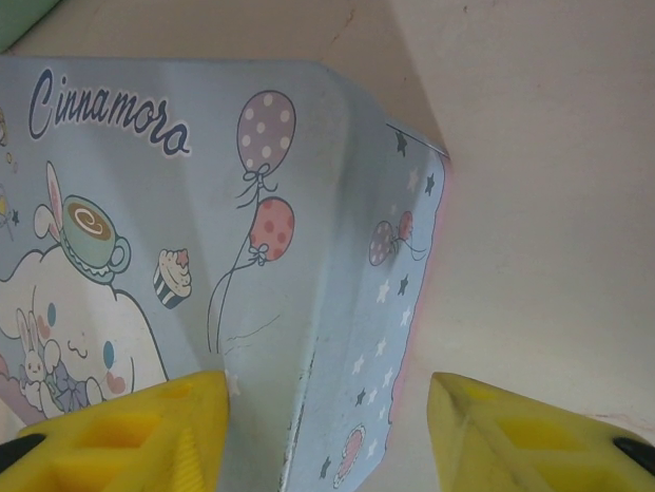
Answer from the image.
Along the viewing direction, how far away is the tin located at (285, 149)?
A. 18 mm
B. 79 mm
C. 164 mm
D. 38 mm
B
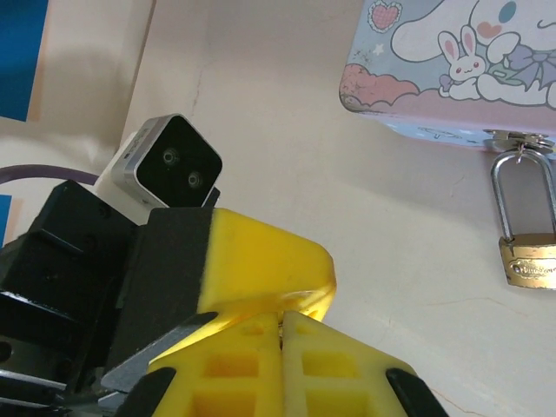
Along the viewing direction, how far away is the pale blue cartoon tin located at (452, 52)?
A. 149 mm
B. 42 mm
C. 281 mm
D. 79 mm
A
